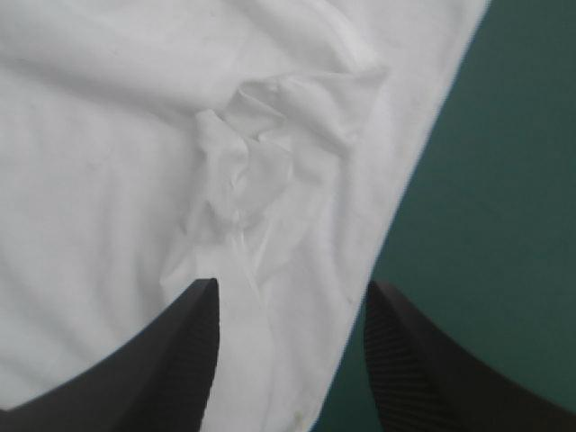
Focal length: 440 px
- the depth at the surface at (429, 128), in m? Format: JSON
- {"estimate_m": 0.243}
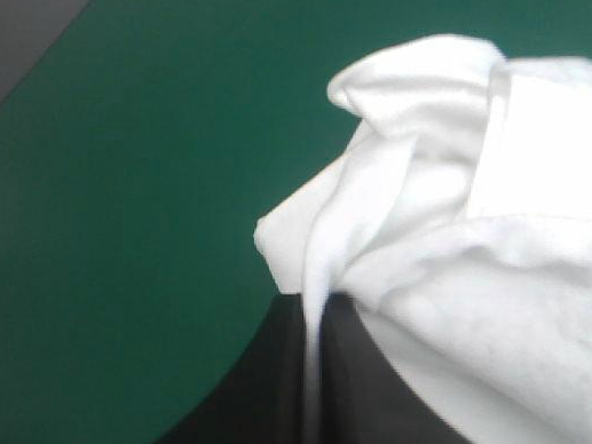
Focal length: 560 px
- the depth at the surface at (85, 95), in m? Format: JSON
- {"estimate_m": 0.460}
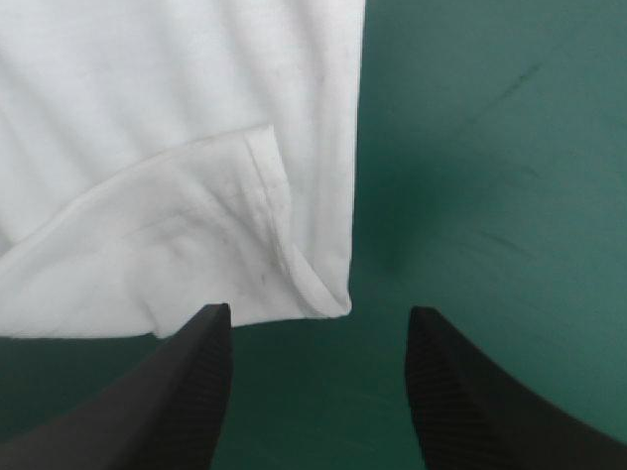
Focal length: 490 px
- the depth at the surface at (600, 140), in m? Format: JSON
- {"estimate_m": 0.133}
